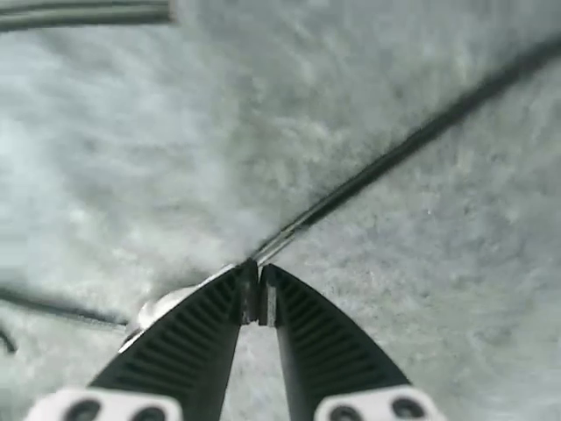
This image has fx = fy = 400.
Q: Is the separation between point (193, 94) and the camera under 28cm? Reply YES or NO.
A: YES
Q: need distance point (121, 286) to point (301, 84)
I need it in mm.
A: About 103mm.
